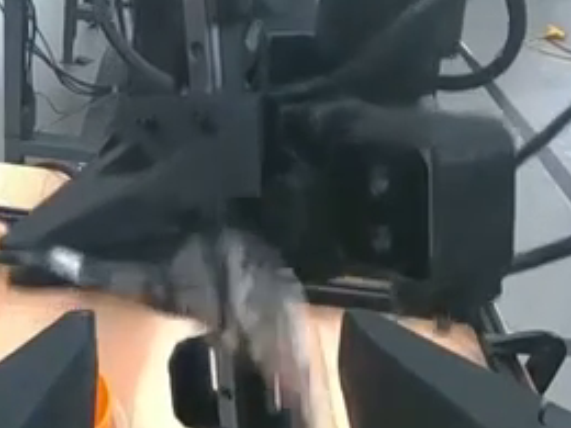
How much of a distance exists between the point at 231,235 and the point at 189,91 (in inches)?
1.96

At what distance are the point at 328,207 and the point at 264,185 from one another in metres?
0.023

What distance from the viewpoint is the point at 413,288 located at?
0.227 metres

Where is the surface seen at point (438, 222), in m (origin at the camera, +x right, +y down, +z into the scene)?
(0.042, 0.003, 0.216)

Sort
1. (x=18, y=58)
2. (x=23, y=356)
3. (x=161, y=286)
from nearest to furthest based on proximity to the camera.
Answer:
(x=23, y=356), (x=161, y=286), (x=18, y=58)

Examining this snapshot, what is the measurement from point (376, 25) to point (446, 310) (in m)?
0.110

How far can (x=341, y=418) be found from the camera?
63.7 cm

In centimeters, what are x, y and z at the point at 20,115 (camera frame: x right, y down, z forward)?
(-84.2, -31.8, 217.0)

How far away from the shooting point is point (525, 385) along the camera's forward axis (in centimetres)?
70.4

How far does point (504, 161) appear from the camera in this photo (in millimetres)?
223

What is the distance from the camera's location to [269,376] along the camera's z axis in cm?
24.7

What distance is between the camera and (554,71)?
4021mm

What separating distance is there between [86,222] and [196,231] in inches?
1.50

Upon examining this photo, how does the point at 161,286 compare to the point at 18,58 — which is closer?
the point at 161,286

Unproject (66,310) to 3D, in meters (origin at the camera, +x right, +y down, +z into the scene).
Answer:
(-0.213, 0.094, 0.666)

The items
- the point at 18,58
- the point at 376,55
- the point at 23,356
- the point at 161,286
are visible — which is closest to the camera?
the point at 23,356

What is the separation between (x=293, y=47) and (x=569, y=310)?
2.293m

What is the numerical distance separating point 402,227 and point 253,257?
47mm

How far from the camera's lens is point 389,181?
0.224 m

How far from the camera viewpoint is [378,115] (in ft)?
0.784

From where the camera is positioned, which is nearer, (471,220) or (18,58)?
(471,220)

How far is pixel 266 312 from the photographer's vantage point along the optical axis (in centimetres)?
23.8
